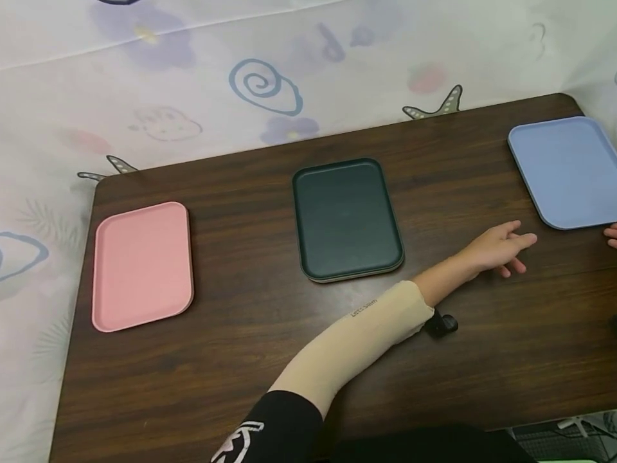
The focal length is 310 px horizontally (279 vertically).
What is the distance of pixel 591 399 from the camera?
1.241 ft

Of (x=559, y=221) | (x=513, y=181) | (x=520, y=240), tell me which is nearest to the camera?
(x=520, y=240)

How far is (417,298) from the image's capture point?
36.0 cm

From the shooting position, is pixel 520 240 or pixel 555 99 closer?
pixel 520 240

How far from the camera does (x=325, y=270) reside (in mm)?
500

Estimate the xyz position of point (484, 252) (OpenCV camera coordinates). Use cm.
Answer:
(23.3, 3.1, 38.0)

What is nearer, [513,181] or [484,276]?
[484,276]

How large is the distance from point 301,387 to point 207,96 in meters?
0.503

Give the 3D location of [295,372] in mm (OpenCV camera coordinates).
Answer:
(-13, 171, 343)

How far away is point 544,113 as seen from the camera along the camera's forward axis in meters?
0.568

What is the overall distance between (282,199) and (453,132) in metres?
0.382

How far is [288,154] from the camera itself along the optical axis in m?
0.668

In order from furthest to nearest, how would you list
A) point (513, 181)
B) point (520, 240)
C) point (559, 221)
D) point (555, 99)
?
point (555, 99) > point (513, 181) > point (559, 221) > point (520, 240)

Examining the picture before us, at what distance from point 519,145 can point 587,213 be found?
179 mm

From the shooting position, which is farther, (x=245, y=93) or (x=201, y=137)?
(x=201, y=137)

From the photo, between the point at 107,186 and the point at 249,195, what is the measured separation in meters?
0.320

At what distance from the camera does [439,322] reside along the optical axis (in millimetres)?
394

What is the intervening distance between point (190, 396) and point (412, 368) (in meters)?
0.337

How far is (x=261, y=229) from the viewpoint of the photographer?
600mm

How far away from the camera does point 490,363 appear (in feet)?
1.375

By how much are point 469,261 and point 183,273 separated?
0.462 meters

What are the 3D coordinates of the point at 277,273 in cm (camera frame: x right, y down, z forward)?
(-5.2, 8.2, 55.4)

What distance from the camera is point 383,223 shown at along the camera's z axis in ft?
1.671
